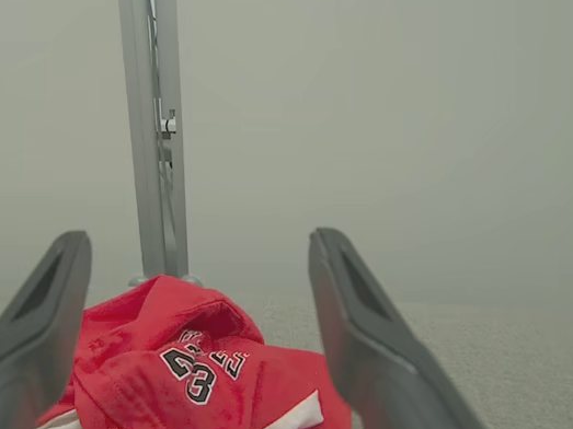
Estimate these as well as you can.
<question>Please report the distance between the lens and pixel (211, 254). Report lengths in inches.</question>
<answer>32.7 inches</answer>
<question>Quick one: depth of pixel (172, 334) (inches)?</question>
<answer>12.2 inches</answer>
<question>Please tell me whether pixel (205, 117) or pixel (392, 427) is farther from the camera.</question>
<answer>pixel (205, 117)</answer>
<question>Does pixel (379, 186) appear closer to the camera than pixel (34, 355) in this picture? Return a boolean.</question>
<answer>false</answer>
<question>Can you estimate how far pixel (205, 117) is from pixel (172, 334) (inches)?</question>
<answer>19.6 inches</answer>
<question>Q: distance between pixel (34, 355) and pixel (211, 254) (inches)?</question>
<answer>30.0 inches</answer>
